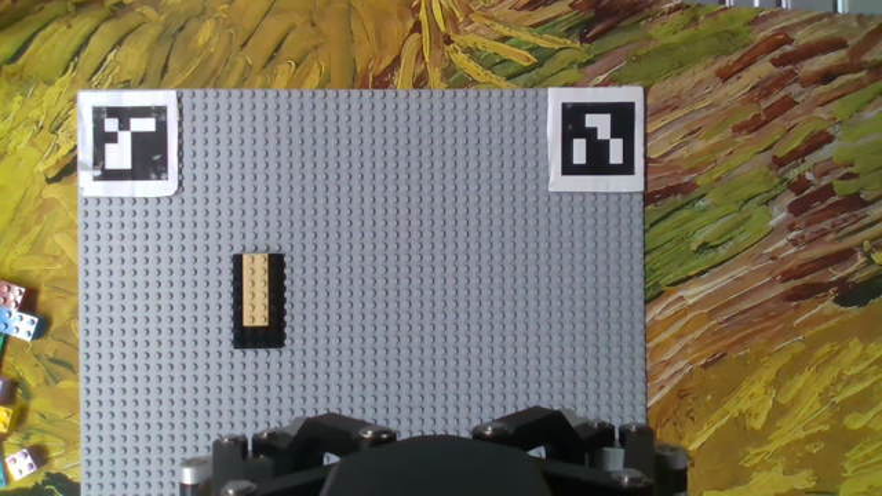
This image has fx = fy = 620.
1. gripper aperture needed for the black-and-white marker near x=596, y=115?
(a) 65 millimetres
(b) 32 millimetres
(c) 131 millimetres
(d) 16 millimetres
(a)
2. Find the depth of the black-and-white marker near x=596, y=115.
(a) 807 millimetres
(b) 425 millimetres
(b)
